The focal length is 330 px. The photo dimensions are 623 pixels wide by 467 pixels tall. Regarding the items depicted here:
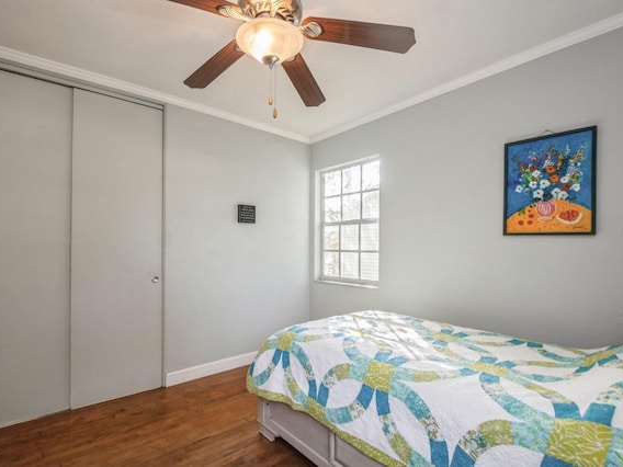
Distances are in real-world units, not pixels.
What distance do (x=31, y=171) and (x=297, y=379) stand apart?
7.82 ft

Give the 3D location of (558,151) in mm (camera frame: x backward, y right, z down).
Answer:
(-2113, 1592, -526)

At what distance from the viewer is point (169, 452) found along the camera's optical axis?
1.98 m

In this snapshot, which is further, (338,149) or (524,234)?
(338,149)

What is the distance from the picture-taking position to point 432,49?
2215 mm

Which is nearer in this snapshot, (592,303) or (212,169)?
(592,303)

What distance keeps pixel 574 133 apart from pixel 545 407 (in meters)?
1.74

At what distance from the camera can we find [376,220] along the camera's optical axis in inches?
132

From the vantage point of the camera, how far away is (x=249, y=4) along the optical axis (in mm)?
1370

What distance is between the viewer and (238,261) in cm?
337

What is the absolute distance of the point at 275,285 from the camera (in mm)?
3669

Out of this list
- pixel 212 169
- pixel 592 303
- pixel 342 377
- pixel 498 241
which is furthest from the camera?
pixel 212 169

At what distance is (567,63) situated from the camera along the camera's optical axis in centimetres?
210

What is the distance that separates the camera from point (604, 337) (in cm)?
195

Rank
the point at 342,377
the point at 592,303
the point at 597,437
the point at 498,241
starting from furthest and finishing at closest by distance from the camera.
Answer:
the point at 498,241 > the point at 592,303 > the point at 342,377 > the point at 597,437

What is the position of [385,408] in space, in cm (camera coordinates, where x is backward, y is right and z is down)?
(-145, 33, 78)

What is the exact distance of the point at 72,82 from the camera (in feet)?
8.17

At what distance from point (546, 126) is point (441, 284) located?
4.42 ft

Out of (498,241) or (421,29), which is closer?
(421,29)

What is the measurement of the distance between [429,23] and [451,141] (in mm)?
984

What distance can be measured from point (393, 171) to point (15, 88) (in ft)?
9.90

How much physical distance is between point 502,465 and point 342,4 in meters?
2.19

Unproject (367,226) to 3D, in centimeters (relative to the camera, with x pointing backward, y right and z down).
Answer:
(-345, 60, -8)
